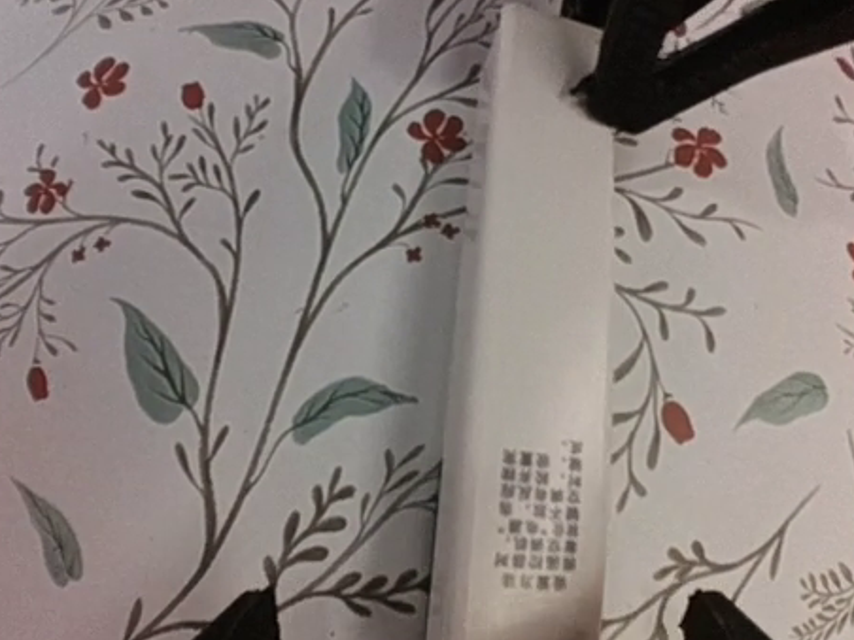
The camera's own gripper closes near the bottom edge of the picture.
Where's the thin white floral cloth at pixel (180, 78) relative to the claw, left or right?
left
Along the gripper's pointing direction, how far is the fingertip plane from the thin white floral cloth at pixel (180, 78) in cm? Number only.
10.3
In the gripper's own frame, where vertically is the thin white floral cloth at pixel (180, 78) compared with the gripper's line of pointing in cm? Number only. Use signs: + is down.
-7.5
